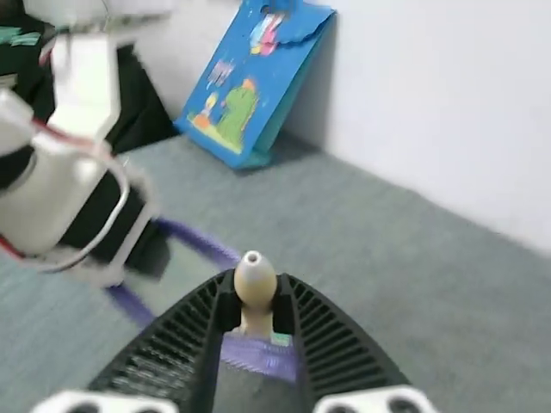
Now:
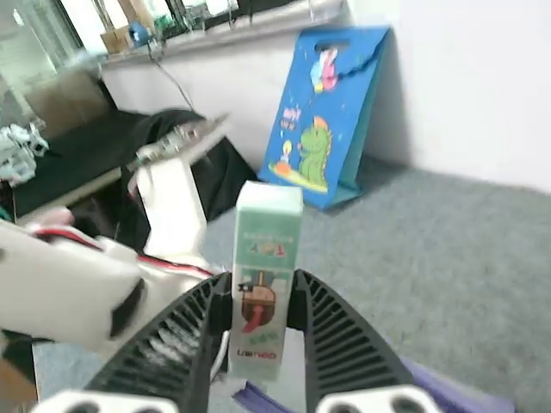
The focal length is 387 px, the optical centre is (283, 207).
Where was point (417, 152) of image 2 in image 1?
[330, 139]
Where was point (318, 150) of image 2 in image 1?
[240, 111]
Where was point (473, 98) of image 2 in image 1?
[391, 100]
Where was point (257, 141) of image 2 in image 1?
[180, 91]
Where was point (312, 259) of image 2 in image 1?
[213, 212]
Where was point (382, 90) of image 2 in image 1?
[314, 71]
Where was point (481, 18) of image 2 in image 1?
[415, 27]
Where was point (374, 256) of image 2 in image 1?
[272, 222]
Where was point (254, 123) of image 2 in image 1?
[179, 71]
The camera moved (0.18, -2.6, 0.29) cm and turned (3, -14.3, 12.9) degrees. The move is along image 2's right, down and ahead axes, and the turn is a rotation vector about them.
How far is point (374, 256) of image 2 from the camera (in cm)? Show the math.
Match in image 1: (272, 222)
Lens distortion: small
Without the rotation = (272, 222) rotated by (-3, 14.3, -12.9) degrees = (375, 234)
Disparity in y = 234 - 256 = -22 px
Pixels from centre = 234 - 207 = 27 px
Depth = (focal length * move down - pixels from centre * move ahead) / disparity = (387 * (-2.6) - 27 * 0.29) / (-22) = (-1006.2 - 7.83) / (-22) = -1014.03 / (-22) = 46.1 cm
